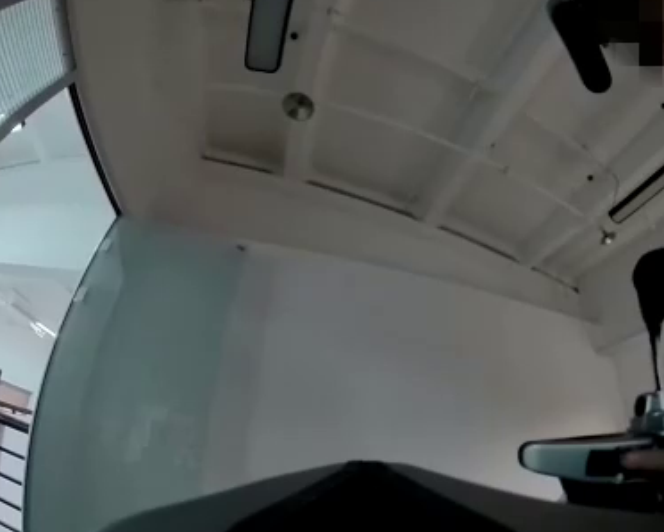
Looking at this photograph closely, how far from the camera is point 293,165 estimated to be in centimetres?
273.9

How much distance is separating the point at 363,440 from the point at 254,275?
1.30 metres

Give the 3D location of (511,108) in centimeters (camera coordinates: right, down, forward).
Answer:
(135.9, -134.8, 182.5)

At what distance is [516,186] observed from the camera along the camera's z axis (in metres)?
2.55

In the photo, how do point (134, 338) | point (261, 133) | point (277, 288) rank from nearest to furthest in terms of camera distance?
point (134, 338) < point (277, 288) < point (261, 133)

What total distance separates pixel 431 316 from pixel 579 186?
7.801 feet

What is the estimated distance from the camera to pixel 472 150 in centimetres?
217.6

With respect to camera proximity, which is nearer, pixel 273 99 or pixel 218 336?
pixel 218 336

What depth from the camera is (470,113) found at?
218.0cm

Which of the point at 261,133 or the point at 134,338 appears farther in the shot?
the point at 261,133

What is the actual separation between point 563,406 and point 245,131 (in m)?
4.22

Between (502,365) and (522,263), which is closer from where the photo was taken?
(502,365)

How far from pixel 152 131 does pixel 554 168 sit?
138.48 inches

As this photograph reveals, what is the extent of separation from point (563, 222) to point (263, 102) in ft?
11.14

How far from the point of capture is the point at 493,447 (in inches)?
58.13

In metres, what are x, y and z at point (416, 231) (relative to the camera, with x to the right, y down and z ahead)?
(0.922, -0.406, 2.925)

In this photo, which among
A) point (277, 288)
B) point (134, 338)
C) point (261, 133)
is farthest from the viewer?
point (261, 133)

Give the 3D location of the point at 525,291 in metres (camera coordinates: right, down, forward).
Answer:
(2.436, 0.227, 2.903)

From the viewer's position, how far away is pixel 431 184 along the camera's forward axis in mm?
2753

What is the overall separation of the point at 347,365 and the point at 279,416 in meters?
0.54

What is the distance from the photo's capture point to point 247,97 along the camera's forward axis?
7.908 ft

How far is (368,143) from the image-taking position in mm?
2624

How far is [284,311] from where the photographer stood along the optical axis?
1.76 metres
